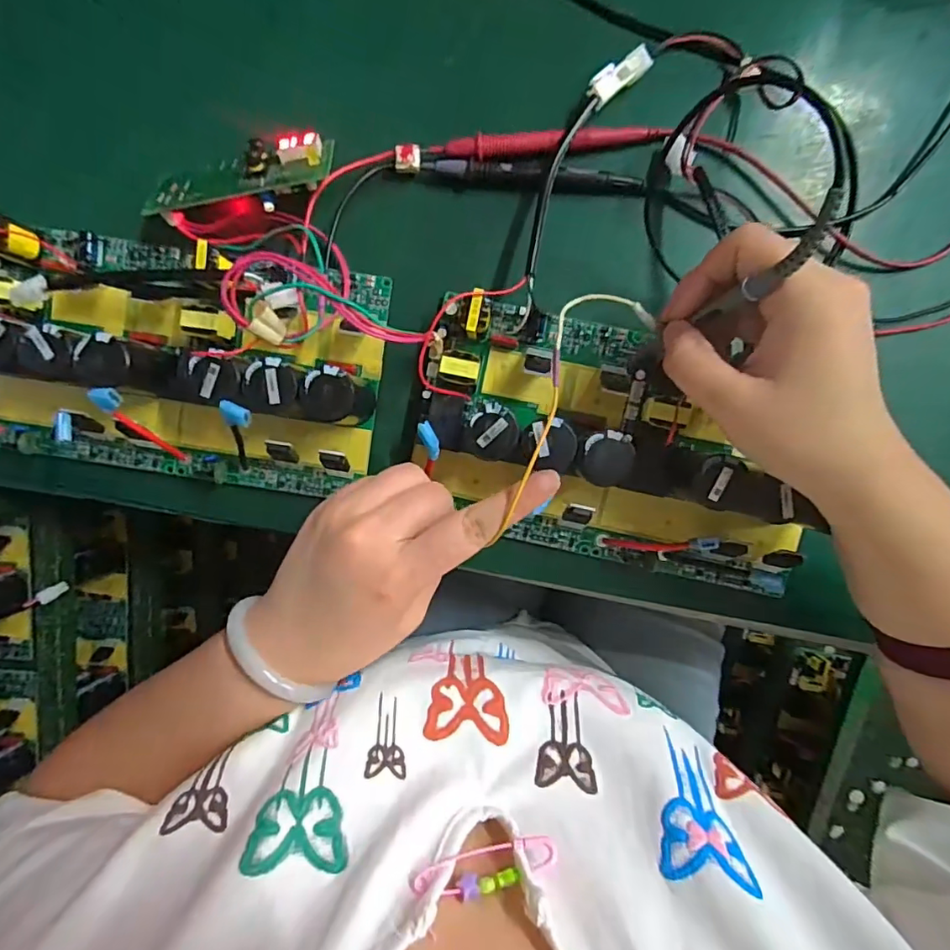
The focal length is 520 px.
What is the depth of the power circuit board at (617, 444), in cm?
29.8
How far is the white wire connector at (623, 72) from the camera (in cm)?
29.5
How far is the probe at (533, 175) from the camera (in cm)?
30.3
